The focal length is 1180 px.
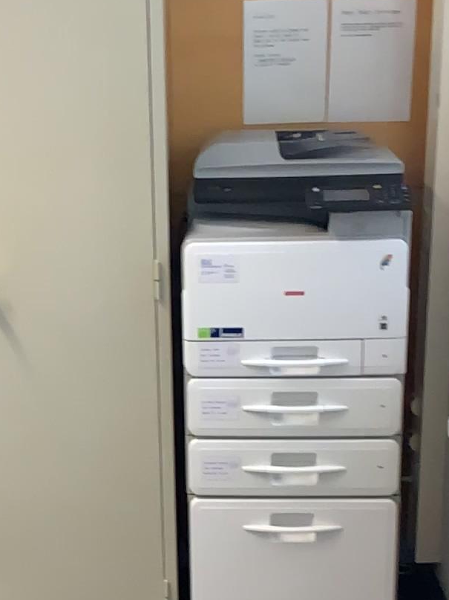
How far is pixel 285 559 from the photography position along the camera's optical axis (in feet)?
9.11

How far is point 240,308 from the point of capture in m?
2.65

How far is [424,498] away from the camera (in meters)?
3.10

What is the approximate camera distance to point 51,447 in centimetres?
278

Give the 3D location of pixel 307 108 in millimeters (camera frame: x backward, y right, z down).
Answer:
(-3121, 211, -488)

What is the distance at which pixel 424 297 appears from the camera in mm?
3013

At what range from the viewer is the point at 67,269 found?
2.68m

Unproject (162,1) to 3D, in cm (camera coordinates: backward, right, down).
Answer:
(-304, -16, -74)

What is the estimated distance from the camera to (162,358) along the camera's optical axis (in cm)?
281

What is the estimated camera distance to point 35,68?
258 centimetres

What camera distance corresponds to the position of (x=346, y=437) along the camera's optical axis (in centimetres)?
270
